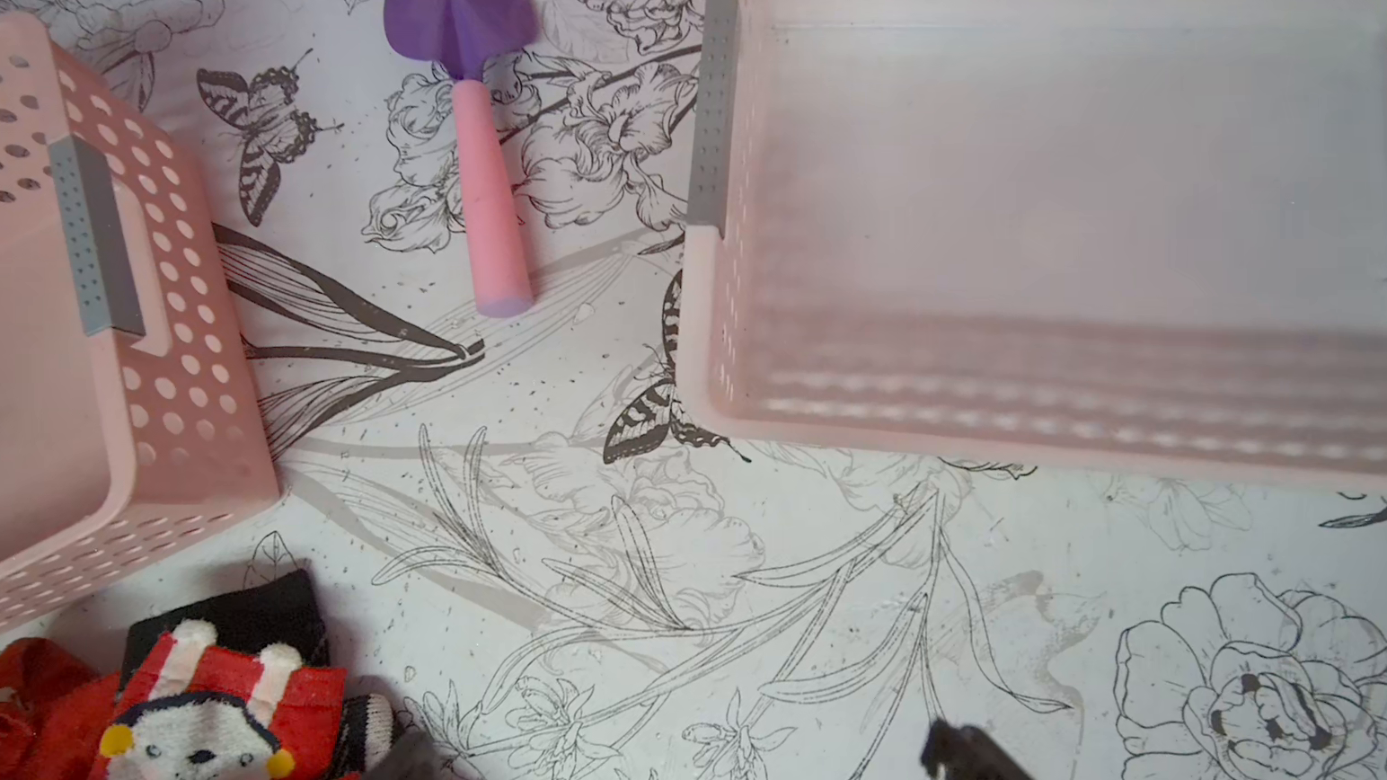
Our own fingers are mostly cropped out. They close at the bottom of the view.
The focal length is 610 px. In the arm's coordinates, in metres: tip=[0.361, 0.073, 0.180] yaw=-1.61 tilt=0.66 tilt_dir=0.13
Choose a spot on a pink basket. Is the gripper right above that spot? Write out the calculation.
Pink basket: at (55, 446)
Where the gripper would land: (743, 628)
Offset right in the image ≈ -0.345 m
Offset up in the image ≈ 0.075 m
Image right, in the arm's axes = (cos(yaw), sin(yaw)) = (cos(-1.61), sin(-1.61)) = (-0.039, -0.999)
Image up, in the arm's axes = (-sin(yaw), cos(yaw)) = (0.999, -0.039)
Move = offset right × image right + offset up × image up = -0.345 × (-0.039, -0.999) + 0.075 × (0.999, -0.039) = (0.088, 0.342) m
New position = tip + move = (0.361, 0.073) + (0.088, 0.342) = (0.449, 0.415) m
Length of the move = √(0.088² + 0.342²) = 0.353 m
Lined up (within 0.02 m)? 0.353 ≥ 0.02, so no
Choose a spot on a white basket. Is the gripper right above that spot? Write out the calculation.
White basket: at (1127, 172)
Where the gripper would land: (743, 628)
Offset right in the image ≈ 0.168 m
Offset up in the image ≈ 0.182 m
Image right, in the arm's axes = (cos(yaw), sin(yaw)) = (cos(-1.61), sin(-1.61)) = (-0.039, -0.999)
Image up, in the arm's axes = (-sin(yaw), cos(yaw)) = (0.999, -0.039)
Move = offset right × image right + offset up × image up = 0.168 × (-0.039, -0.999) + 0.182 × (0.999, -0.039) = (0.175, -0.175) m
New position = tip + move = (0.361, 0.073) + (0.175, -0.175) = (0.536, -0.102) m
Length of the move = √(0.175² + (-0.175)²) = 0.247 m
Lined up (within 0.02 m)? 0.247 ≥ 0.02, so no
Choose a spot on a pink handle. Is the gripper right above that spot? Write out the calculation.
Pink handle: at (492, 225)
Where the gripper would land: (743, 628)
Offset right in the image ≈ -0.110 m
Offset up in the image ≈ 0.164 m
Image right, in the arm's axes = (cos(yaw), sin(yaw)) = (cos(-1.61), sin(-1.61)) = (-0.039, -0.999)
Image up, in the arm's axes = (-sin(yaw), cos(yaw)) = (0.999, -0.039)
Move = offset right × image right + offset up × image up = -0.110 × (-0.039, -0.999) + 0.164 × (0.999, -0.039) = (0.168, 0.103) m
New position = tip + move = (0.361, 0.073) + (0.168, 0.103) = (0.529, 0.176) m
Length of the move = √(0.168² + 0.103²) = 0.197 m
Lined up (within 0.02 m)? 0.197 ≥ 0.02, so no
